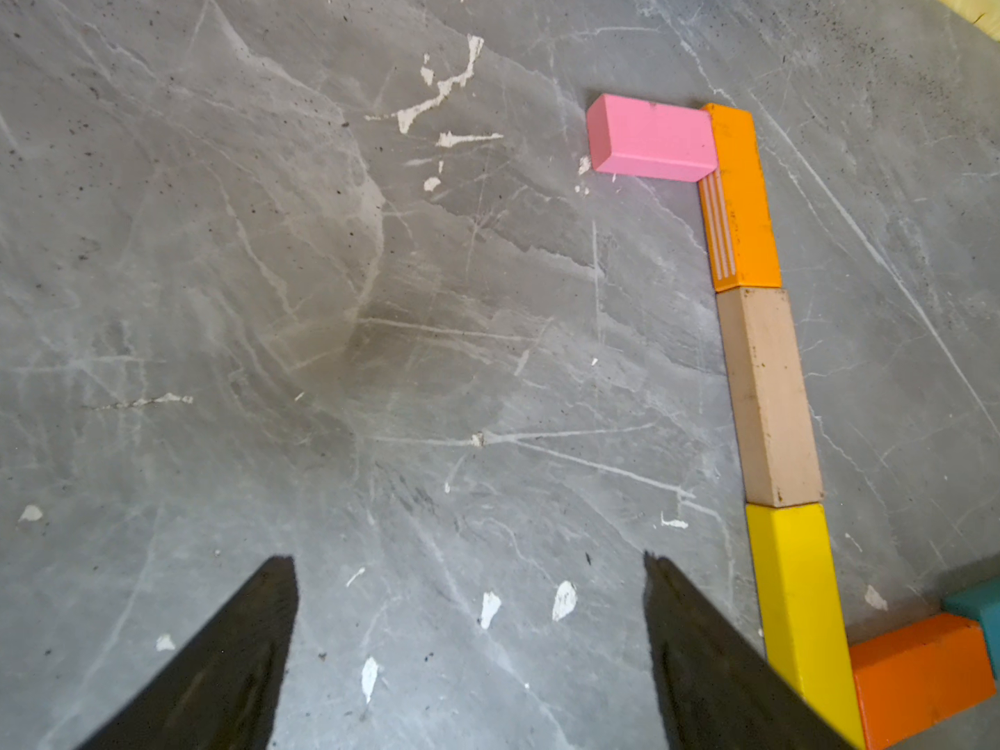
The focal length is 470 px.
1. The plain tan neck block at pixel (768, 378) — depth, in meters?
about 0.205 m
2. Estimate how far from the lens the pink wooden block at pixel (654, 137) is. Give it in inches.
about 8.3 in
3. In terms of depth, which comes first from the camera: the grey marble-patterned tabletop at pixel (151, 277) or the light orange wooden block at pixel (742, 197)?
the grey marble-patterned tabletop
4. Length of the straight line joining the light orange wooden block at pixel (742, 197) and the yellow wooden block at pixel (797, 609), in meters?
about 0.167 m
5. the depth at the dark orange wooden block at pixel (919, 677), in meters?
about 0.201 m
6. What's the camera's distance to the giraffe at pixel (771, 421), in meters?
about 0.201 m
